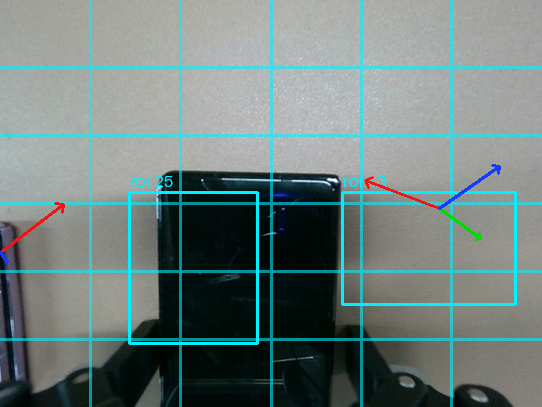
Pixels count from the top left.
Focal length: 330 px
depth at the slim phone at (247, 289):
13 centimeters.
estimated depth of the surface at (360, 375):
12 centimeters.
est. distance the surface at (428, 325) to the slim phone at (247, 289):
8 centimeters.
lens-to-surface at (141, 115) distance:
13 centimeters.
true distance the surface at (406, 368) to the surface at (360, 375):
3 centimeters.
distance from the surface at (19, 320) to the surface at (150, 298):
6 centimeters.
